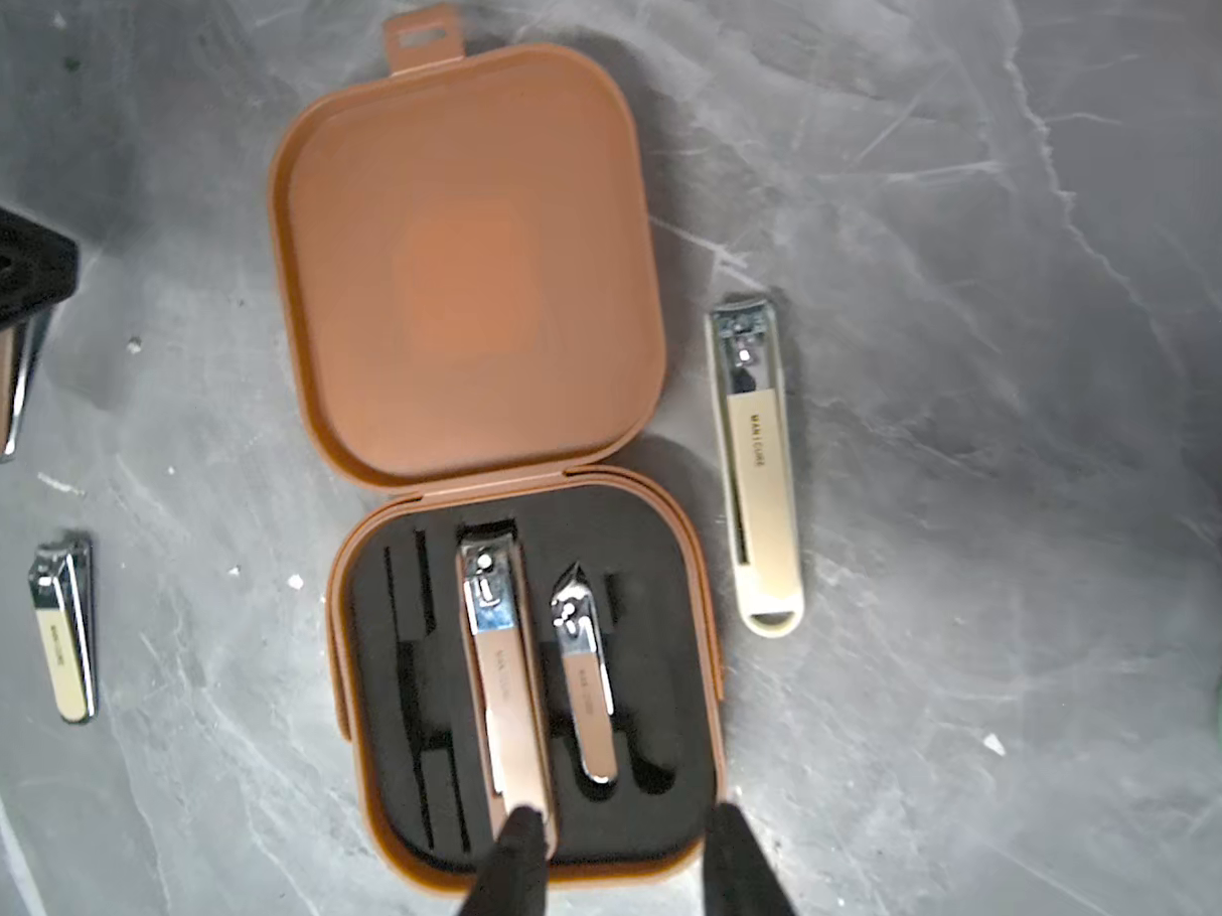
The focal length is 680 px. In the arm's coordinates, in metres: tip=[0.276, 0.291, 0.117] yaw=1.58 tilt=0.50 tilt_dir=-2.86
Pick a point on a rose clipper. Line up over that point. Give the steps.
Rose clipper: at (4, 387)
Going straight down, the gripper lands at: (638, 666)
Error right in the picture ≈ -0.213 m
Error up in the picture ≈ 0.076 m
Picture right, in the arm's axes = (cos(yaw), sin(yaw)) = (cos(1.58), sin(1.58)) = (-0.009, 1.000)
Picture up, in the arm's axes = (-sin(yaw), cos(yaw)) = (-1.000, -0.009)
Move = error right × picture right + error up × picture up = -0.213 × (-0.009, 1.000) + 0.076 × (-1.000, -0.009) = (-0.074, -0.214) m
New position = tip + move = (0.276, 0.291) + (-0.074, -0.214) = (0.202, 0.077) m
Distance to move = √((-0.074)² + (-0.214)²) = 0.226 m
Lined up already (within 0.02 m)? 0.226 ≥ 0.02, so no
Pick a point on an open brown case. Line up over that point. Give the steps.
Open brown case: at (465, 255)
Going straight down, the gripper lands at: (638, 666)
Error right in the picture ≈ -0.048 m
Error up in the picture ≈ 0.106 m
Picture right, in the arm's axes = (cos(yaw), sin(yaw)) = (cos(1.58), sin(1.58)) = (-0.009, 1.000)
Picture up, in the arm's axes = (-sin(yaw), cos(yaw)) = (-1.000, -0.009)
Move = error right × picture right + error up × picture up = -0.048 × (-0.009, 1.000) + 0.106 × (-1.000, -0.009) = (-0.106, -0.049) m
New position = tip + move = (0.276, 0.291) + (-0.106, -0.049) = (0.170, 0.242) m
Distance to move = √((-0.106)² + (-0.049)²) = 0.117 m
Lined up already (within 0.02 m)? 0.117 ≥ 0.02, so no
